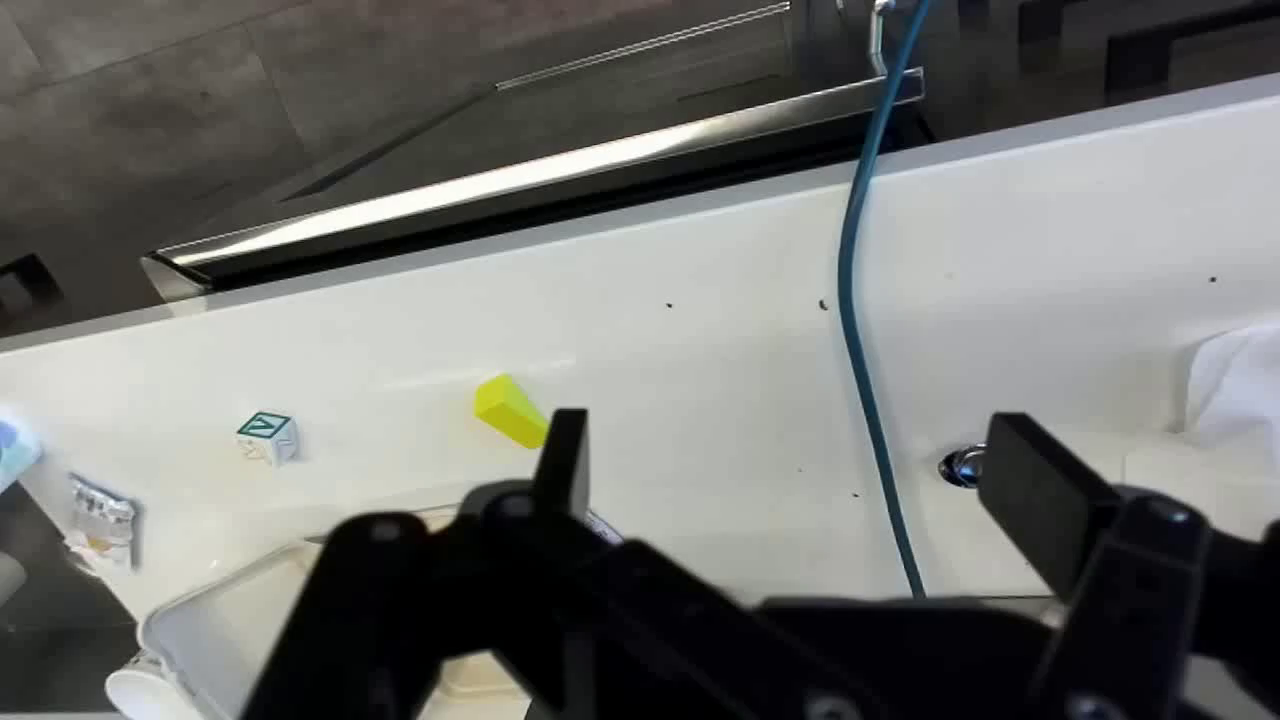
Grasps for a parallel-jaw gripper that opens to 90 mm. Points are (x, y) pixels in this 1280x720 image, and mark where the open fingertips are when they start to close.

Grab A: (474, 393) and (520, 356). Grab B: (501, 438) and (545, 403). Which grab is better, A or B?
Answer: B

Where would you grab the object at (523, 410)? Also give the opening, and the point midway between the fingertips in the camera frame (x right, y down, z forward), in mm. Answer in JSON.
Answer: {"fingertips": [[492, 436], [545, 396]], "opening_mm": 61, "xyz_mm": [-93, 40, 543]}

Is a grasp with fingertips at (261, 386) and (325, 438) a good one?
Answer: No

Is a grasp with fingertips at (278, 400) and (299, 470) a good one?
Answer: Yes

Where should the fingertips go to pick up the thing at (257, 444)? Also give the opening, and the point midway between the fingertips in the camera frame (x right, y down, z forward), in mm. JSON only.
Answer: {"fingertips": [[241, 408], [304, 458]], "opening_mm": 61, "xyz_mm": [-298, 57, 591]}

